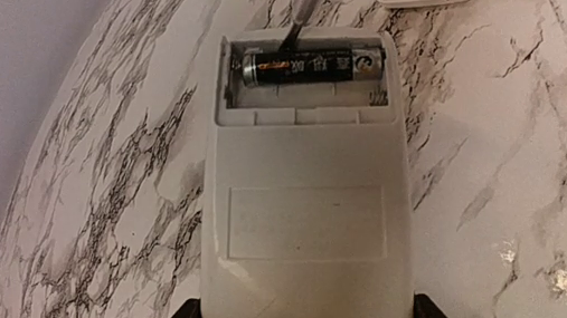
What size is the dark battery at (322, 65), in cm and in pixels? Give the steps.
True span ≈ 4.1 cm
Edges: (242, 69), (382, 63)
Apparent span = √((382 − 242)² + (69 − 63)²) = 140 px
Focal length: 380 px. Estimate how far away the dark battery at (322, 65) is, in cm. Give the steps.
Depth = focal length × true span ÷ apparent span = 380 × 4.1 ÷ 140 = 11.1 cm
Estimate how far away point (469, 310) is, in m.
0.113
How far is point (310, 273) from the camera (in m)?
0.084
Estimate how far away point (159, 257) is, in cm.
21.0
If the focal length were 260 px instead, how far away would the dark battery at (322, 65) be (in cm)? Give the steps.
Depth = focal length × true span ÷ apparent span = 260 × 4.1 ÷ 140 = 7.6 cm
